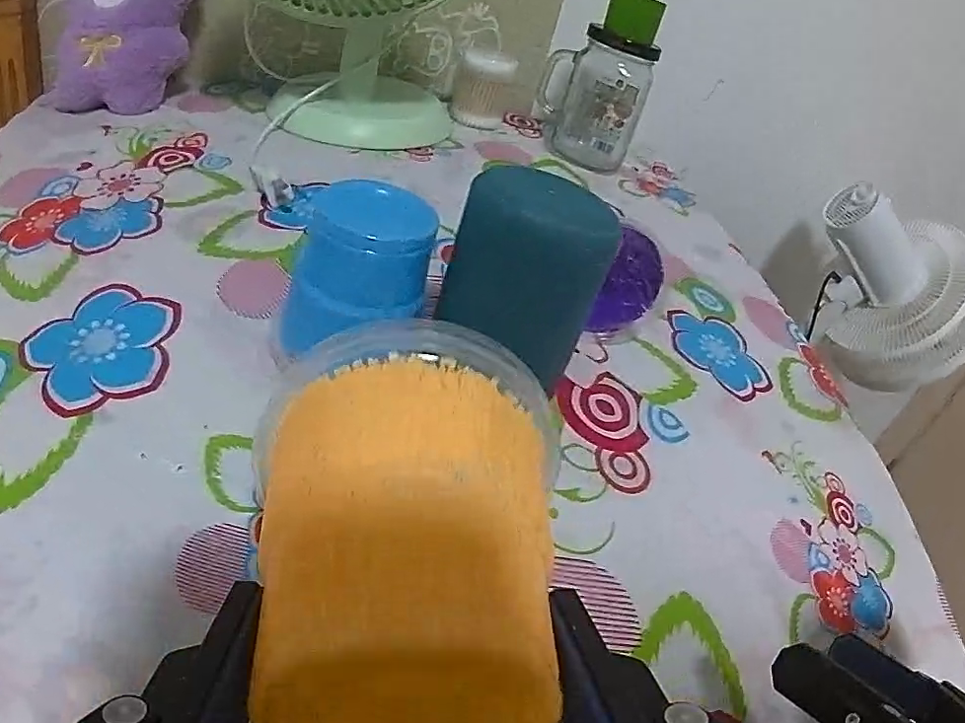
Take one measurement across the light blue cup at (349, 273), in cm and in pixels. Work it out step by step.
Real span ≈ 5.8 cm
Edge pixels: (295, 260), (424, 291)
Span in the image = √((424 − 295)² + (291 − 260)²) = 133 px
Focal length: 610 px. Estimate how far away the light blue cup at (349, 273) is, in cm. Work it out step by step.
Distance from the camera = focal length × real span ÷ span in the image = 610 × 5.8 ÷ 133 = 26.6 cm
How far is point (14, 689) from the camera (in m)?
0.170
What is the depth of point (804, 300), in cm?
84.7
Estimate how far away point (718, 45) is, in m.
0.545
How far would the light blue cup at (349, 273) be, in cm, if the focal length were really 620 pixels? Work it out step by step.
Distance from the camera = focal length × real span ÷ span in the image = 620 × 5.8 ÷ 133 = 27.0 cm
